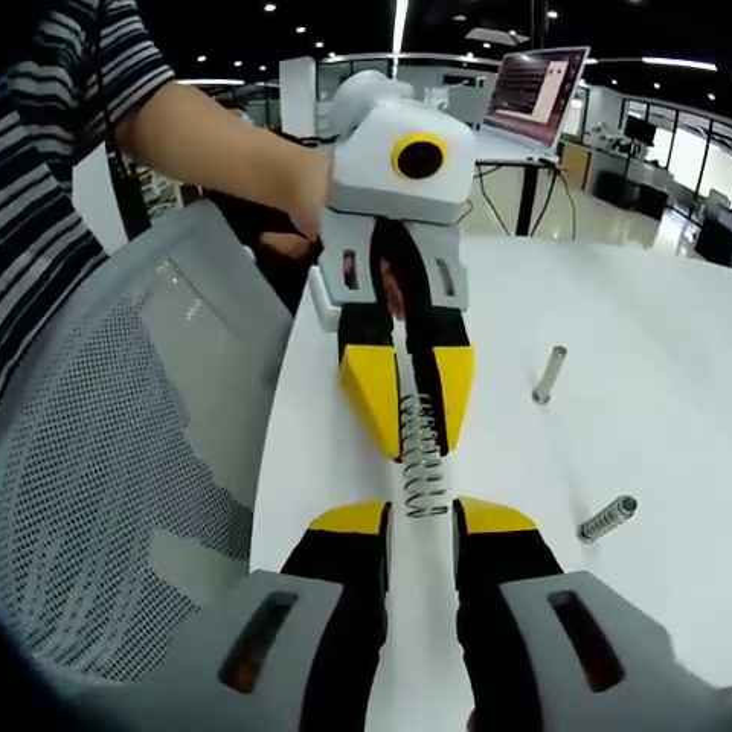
the spring @ x=426, y=491 depth estimate - 12.1 cm
estimated width of the spring @ x=426, y=491 - 1.6 cm
